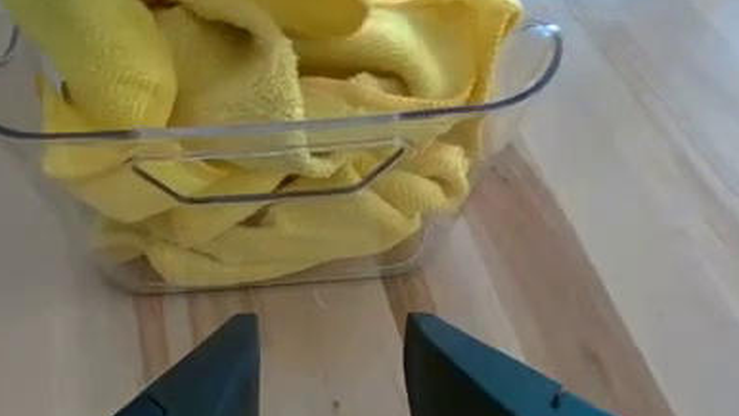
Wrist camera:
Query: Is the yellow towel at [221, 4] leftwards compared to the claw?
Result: Yes
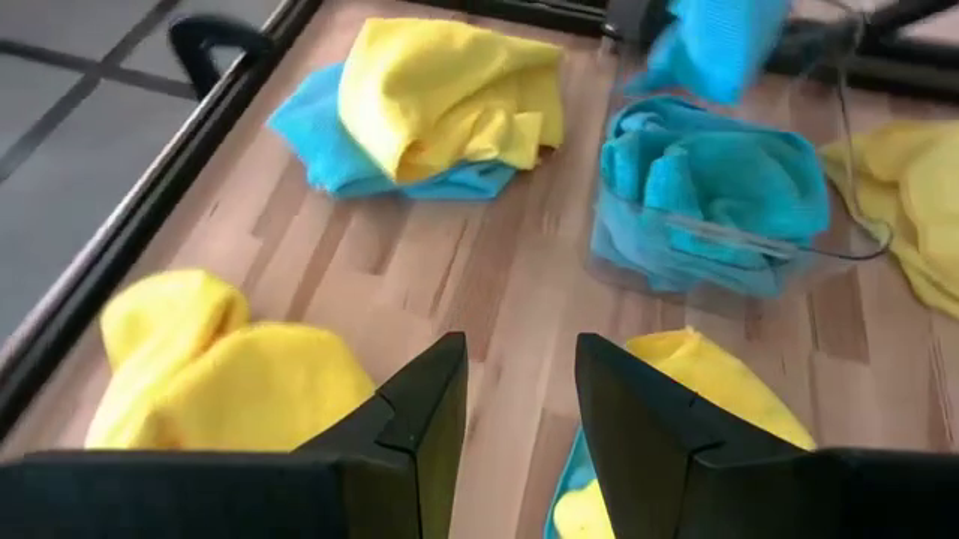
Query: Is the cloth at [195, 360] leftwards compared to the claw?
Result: Yes
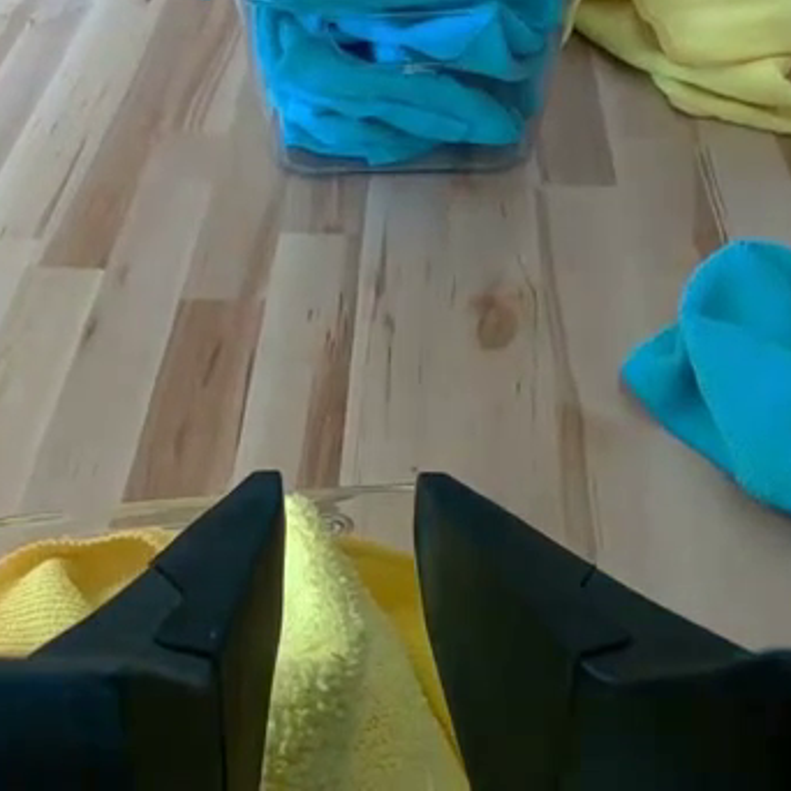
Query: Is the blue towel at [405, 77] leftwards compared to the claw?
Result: No
